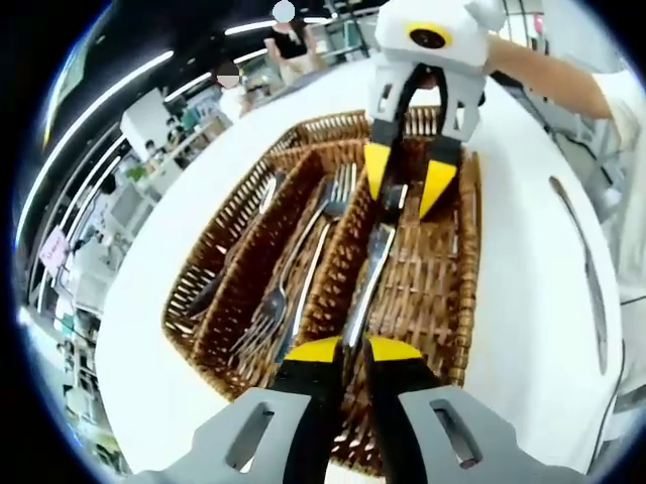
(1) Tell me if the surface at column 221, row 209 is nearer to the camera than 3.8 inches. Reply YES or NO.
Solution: NO
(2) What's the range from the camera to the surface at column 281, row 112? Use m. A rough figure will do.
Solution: 0.62 meters
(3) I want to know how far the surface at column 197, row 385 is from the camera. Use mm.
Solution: 153 millimeters
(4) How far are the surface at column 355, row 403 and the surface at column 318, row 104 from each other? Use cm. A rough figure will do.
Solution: 68 centimeters
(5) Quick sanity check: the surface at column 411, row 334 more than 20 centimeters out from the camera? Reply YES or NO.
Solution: NO
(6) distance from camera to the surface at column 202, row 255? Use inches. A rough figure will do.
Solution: 8 inches
